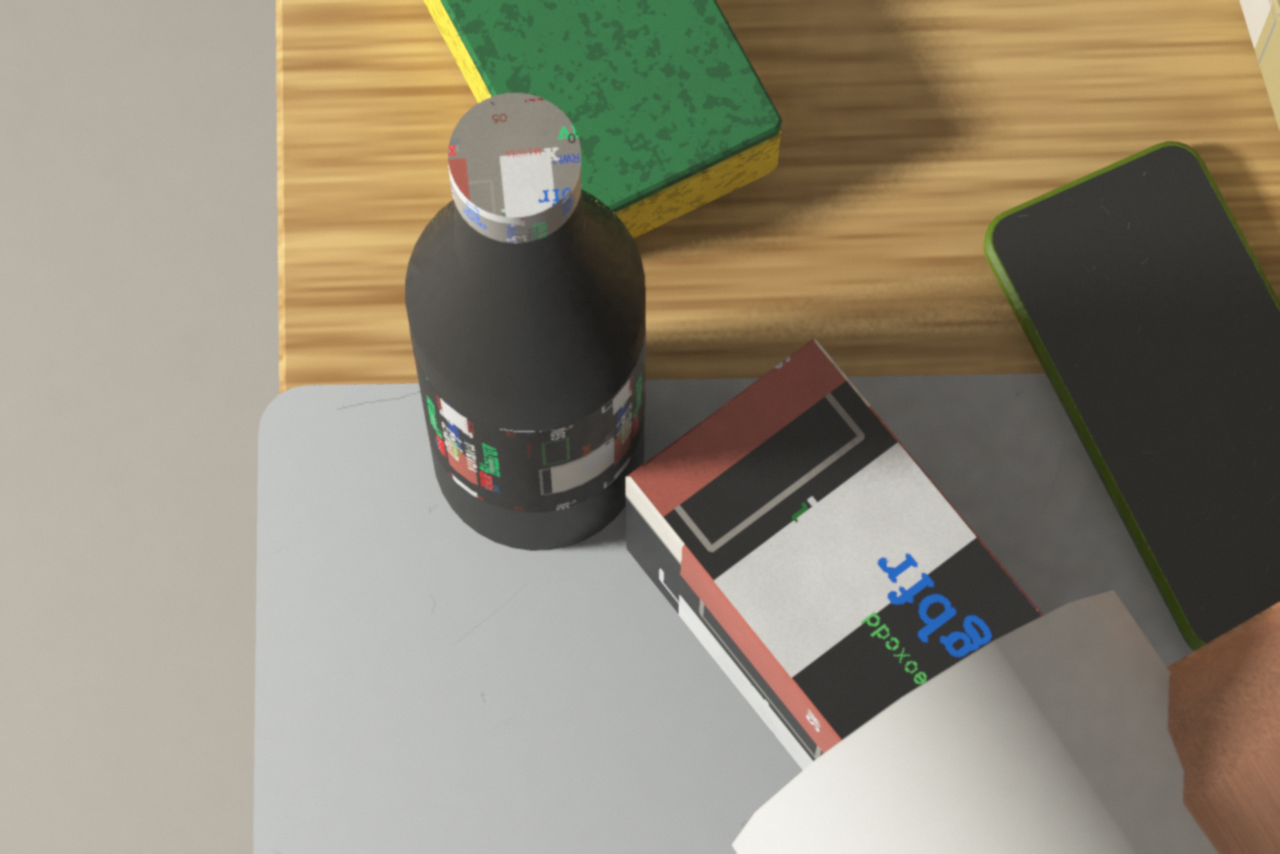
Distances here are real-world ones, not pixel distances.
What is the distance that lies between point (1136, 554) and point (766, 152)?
0.15m

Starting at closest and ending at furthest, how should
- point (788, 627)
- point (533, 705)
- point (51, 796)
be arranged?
point (788, 627) < point (533, 705) < point (51, 796)

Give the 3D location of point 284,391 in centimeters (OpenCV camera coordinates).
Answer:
(-10.1, -1.0, 109.6)

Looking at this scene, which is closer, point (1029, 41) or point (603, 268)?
point (603, 268)

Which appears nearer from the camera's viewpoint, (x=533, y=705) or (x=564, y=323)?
(x=564, y=323)

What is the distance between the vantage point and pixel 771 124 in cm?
108.2

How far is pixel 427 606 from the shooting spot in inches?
42.41

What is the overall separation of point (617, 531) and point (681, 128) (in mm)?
114

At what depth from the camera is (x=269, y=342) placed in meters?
2.02

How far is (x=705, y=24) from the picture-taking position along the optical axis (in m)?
1.09

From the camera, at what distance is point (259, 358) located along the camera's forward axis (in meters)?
2.01

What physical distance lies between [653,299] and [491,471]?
0.11 metres

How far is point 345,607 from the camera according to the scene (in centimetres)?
107.7

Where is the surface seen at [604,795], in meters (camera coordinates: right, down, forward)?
(-0.010, 0.101, 1.062)

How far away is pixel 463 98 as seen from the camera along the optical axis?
3.681 ft

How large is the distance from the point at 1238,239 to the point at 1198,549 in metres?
0.09

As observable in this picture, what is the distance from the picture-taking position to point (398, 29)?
3.701 feet
